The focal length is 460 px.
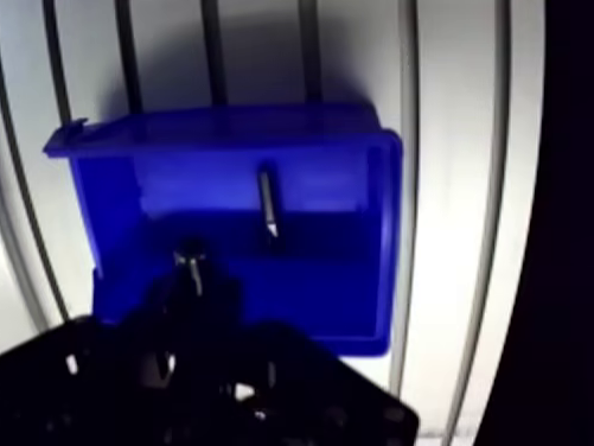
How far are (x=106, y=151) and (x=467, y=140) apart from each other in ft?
0.584

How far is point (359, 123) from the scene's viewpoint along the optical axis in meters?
0.180

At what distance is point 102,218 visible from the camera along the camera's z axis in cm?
23.7

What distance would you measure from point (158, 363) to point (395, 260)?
103 millimetres

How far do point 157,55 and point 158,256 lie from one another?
0.118 meters

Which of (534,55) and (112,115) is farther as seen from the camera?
(112,115)

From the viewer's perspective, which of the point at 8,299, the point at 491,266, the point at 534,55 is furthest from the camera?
the point at 8,299

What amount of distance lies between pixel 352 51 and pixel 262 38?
0.151 feet

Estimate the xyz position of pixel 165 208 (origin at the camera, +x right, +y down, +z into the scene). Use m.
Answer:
(-0.078, -0.009, 0.262)

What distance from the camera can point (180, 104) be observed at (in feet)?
0.777

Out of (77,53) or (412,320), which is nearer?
(77,53)

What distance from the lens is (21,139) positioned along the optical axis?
0.254 meters

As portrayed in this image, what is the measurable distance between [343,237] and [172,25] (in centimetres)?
14.9

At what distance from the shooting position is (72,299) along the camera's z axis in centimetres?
30.6

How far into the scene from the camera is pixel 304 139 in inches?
6.57

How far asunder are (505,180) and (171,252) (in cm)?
19.9

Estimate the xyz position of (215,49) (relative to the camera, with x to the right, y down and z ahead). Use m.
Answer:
(-0.043, -0.093, 0.227)

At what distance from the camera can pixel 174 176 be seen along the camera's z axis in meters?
0.253

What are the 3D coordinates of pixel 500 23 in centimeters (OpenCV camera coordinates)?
(10.7, -10.4, 20.3)

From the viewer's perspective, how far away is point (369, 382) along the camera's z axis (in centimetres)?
10.5

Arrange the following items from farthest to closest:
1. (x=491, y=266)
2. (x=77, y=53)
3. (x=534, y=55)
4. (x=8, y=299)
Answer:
(x=8, y=299) > (x=491, y=266) > (x=77, y=53) > (x=534, y=55)

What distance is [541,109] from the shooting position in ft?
0.704

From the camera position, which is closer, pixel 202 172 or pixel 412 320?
pixel 202 172
